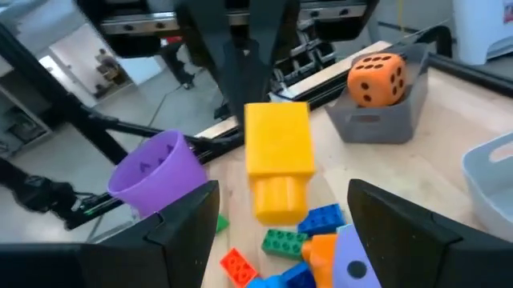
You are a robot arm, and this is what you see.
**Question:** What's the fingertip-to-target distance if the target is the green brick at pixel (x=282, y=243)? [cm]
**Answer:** Around 27.4 cm, I'd say.

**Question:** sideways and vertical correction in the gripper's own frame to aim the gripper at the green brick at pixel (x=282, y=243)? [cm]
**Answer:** Move 2.4 cm to the right and 19.6 cm down.

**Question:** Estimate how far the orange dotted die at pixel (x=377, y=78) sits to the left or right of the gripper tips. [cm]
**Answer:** My estimate is 20.4 cm to the right.

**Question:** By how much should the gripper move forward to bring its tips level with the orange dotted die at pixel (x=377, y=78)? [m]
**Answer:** Approximately 0.382 m.

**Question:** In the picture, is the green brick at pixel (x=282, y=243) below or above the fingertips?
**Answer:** The green brick at pixel (x=282, y=243) appears below the fingertips in the picture.

